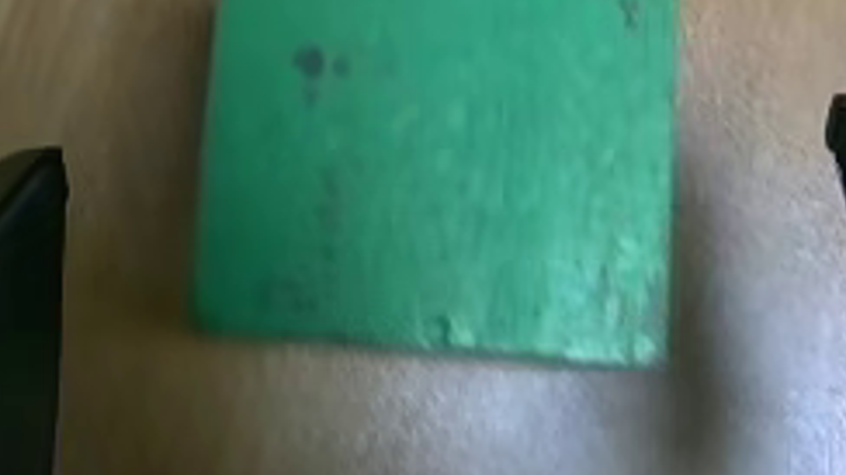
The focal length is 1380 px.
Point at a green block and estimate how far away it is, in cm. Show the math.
Pixel: (442, 88)
Edge pixels: (210, 107), (669, 143)
Apparent size = √((669 - 210)² + (143 - 107)²) = 460 px
Real size ≈ 4.0 cm
Depth = focal length · real size / apparent size = 1380 · 4.0 / 460 = 12.0 cm
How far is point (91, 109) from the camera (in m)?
0.16
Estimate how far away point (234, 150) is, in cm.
12.1
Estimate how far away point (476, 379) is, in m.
0.15
